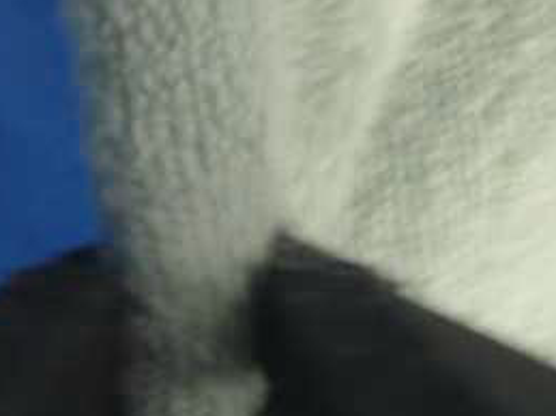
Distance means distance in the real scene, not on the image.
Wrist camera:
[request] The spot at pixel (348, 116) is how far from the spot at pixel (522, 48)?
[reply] 0.025 meters
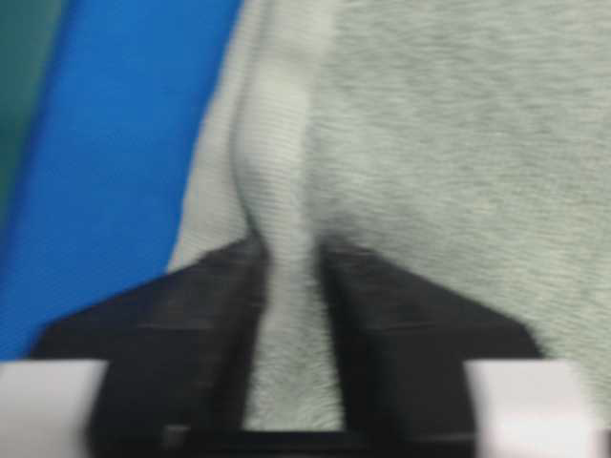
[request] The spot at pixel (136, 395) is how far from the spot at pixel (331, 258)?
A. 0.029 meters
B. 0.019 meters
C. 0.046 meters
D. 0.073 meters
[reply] D
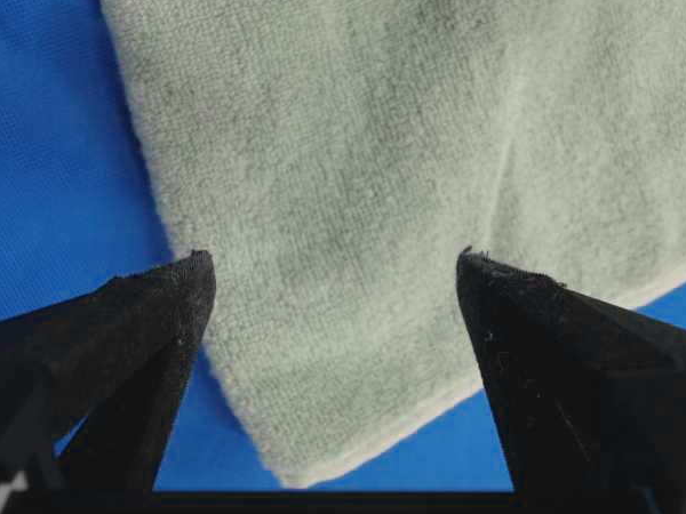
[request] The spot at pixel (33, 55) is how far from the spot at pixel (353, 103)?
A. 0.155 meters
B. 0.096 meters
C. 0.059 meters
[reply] B
